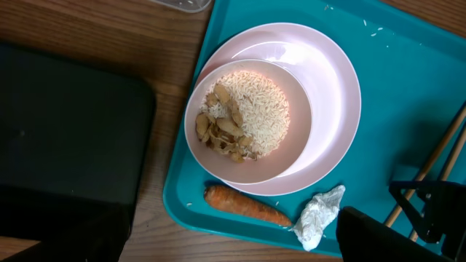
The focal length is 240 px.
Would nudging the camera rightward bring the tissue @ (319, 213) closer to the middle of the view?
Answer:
yes
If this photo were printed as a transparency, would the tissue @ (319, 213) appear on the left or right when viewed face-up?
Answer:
right
